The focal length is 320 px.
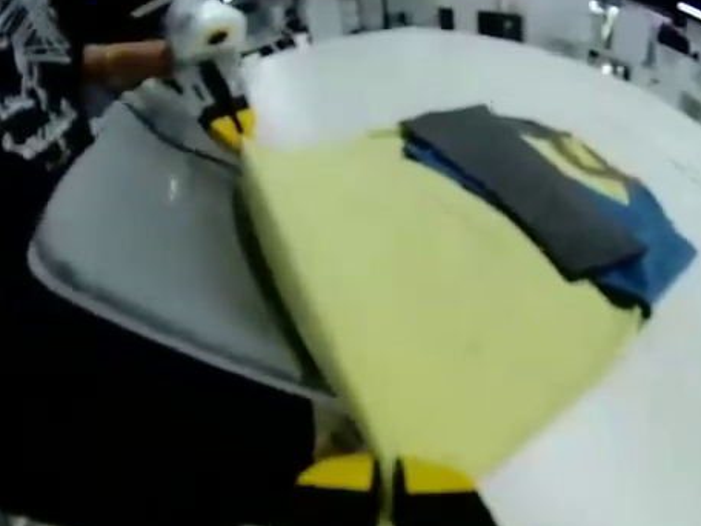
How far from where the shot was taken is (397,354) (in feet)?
0.447

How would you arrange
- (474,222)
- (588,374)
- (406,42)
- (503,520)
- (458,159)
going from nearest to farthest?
1. (503,520)
2. (588,374)
3. (474,222)
4. (458,159)
5. (406,42)

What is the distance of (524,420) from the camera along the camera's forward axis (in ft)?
0.400

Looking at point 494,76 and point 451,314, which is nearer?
point 451,314

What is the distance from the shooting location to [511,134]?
329 millimetres

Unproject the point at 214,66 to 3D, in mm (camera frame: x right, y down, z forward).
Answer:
(-151, -217, 282)

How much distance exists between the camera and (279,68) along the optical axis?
3.063 ft

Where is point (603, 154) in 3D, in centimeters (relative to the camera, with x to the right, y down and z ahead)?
(31.1, -15.1, 30.0)

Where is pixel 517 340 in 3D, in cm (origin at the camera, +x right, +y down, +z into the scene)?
(8.5, 3.8, 14.5)

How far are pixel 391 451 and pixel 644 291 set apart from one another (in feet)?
0.690

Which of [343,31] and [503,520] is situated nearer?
[503,520]

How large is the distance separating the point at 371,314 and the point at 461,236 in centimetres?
9.5

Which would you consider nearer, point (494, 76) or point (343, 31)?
point (494, 76)

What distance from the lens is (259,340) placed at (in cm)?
15.2

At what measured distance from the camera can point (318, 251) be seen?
17.5cm

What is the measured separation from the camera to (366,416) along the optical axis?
113 millimetres

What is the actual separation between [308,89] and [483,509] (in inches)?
28.03

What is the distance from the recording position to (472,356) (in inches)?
5.49

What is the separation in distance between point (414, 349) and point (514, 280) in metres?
0.082

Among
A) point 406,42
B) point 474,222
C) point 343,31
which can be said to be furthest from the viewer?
point 343,31

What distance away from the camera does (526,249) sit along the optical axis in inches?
8.17

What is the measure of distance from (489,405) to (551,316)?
2.66 inches

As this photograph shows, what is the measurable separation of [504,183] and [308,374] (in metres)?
0.229
